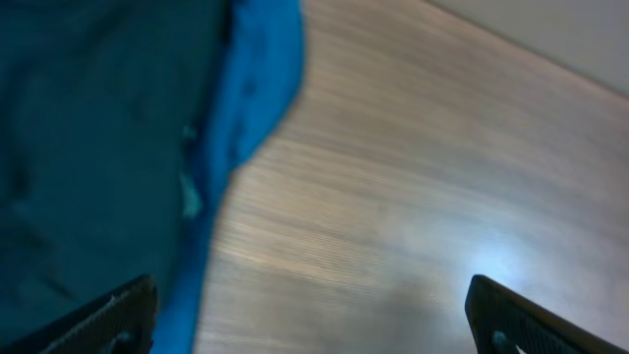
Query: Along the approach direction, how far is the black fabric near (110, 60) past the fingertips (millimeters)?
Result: 197 millimeters
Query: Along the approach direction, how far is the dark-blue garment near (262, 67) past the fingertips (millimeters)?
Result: 269 millimeters
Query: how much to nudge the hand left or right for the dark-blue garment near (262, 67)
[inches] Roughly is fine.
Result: 2 inches to the left
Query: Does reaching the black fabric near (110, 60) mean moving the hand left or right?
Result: Left
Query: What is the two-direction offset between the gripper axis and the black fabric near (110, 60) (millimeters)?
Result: 163 millimeters to the left / 45 millimeters up
